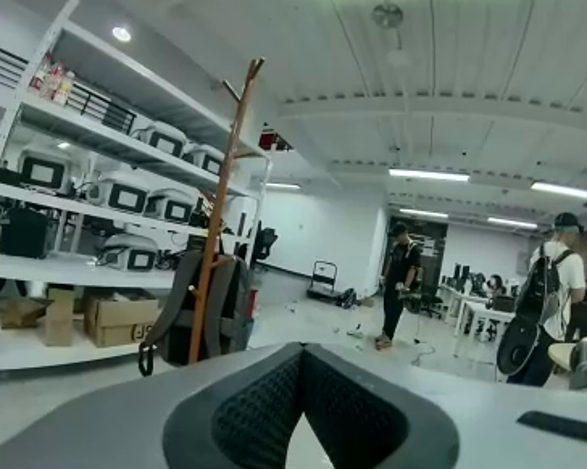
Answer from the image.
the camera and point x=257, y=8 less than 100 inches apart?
Yes
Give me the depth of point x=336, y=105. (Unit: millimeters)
2612 millimeters.
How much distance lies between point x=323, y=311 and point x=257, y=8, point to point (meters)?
Somewhere around 4.152 meters.
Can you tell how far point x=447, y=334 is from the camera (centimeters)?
I'd estimate 367.2 centimeters.
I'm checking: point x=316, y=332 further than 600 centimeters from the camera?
No
